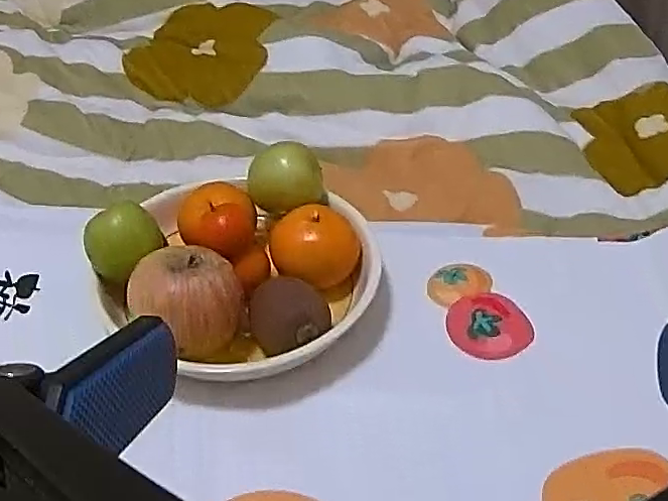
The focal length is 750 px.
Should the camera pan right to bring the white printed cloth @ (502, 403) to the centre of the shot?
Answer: Yes
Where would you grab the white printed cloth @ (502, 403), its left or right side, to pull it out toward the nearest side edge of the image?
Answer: Right
